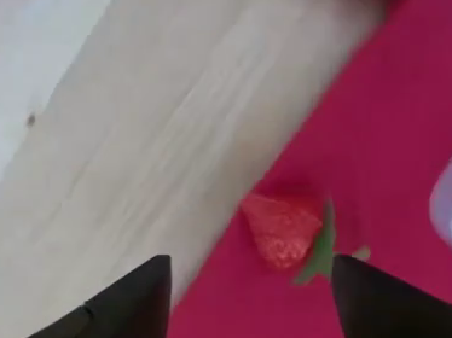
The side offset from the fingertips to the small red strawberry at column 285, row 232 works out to 1.7 cm to the right.
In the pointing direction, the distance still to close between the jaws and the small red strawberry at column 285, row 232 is 5.3 cm.
